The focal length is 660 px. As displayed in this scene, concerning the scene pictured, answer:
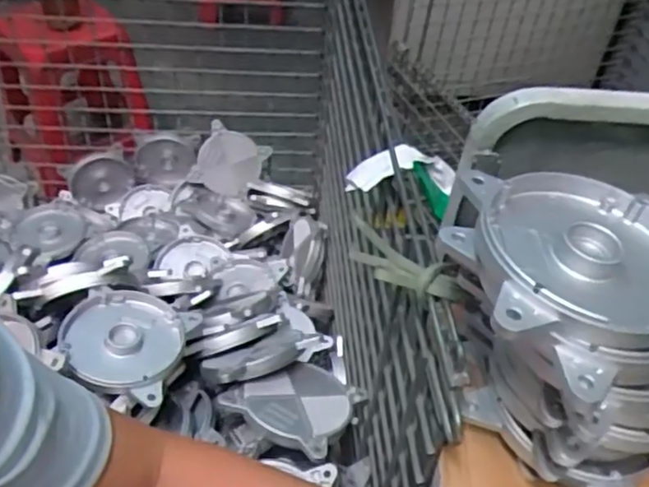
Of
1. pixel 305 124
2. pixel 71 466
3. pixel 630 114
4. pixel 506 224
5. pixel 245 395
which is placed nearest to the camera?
pixel 71 466

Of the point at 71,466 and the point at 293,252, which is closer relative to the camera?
the point at 71,466

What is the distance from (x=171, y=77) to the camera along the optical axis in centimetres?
127.7

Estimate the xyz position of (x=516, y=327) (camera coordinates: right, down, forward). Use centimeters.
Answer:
(10.6, 4.7, 36.4)

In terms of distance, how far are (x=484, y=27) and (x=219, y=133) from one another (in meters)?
0.761

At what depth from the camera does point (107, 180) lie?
1401mm

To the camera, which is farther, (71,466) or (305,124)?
(305,124)

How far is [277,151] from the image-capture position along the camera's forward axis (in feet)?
4.646

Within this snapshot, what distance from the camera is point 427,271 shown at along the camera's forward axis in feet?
1.720

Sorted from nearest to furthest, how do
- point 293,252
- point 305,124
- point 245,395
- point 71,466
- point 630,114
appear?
1. point 71,466
2. point 630,114
3. point 245,395
4. point 293,252
5. point 305,124

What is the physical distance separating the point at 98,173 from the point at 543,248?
115.3cm

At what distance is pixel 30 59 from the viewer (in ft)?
4.248

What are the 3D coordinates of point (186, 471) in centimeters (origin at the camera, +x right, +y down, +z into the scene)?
(-8.7, 14.3, 41.3)

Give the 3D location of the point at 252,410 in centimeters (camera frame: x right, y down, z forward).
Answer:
(-8.5, 19.5, 77.0)

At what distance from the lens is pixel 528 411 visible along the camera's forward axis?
1.627 ft

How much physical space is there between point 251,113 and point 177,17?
0.231 meters

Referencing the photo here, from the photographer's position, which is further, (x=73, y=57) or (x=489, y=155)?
(x=73, y=57)

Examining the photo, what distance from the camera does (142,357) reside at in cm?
75.1

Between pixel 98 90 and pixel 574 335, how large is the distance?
1.165 meters

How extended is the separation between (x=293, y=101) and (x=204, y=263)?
0.396m

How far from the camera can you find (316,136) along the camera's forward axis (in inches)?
54.47

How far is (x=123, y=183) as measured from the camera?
140.8cm

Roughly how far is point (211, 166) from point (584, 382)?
1101mm
